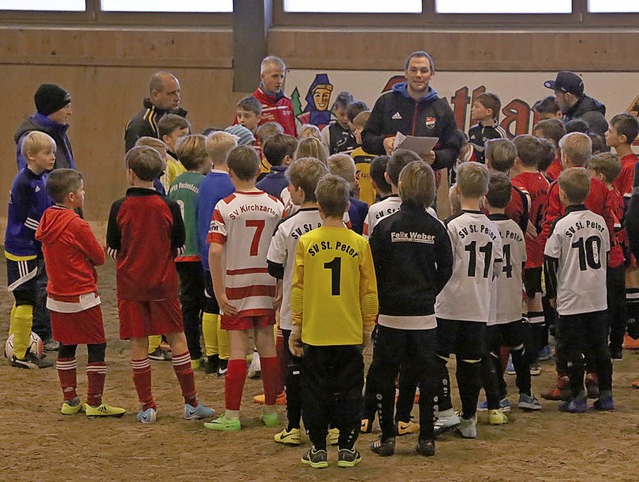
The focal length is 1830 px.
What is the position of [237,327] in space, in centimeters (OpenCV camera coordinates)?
(-46, 48, 1019)

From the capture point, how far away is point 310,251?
8912mm

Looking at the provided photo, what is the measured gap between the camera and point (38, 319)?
13646 mm

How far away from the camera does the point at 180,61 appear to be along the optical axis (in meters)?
21.2

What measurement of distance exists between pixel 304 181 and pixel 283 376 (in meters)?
1.69

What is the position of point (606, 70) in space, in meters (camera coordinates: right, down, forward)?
(3.15, -1.87, 20.11)

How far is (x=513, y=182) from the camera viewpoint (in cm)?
1169

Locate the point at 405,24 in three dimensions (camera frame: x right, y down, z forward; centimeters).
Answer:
(100, -252, 2128)

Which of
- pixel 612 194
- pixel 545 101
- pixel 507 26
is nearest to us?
pixel 612 194

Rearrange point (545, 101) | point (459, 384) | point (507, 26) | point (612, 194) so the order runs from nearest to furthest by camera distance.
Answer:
point (459, 384) → point (612, 194) → point (545, 101) → point (507, 26)

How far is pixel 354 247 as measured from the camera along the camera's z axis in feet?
29.3

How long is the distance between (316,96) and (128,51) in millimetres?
2325

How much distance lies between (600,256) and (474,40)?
10.1m

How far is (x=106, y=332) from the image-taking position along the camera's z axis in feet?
47.9

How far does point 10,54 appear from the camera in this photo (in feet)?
70.9

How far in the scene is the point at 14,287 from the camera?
41.9 feet

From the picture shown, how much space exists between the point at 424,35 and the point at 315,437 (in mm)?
12088

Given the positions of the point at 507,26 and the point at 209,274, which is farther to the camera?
the point at 507,26

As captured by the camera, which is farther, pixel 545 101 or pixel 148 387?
pixel 545 101

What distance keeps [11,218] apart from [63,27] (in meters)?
9.22

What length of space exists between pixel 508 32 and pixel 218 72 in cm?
337

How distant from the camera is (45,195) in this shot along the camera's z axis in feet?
41.8
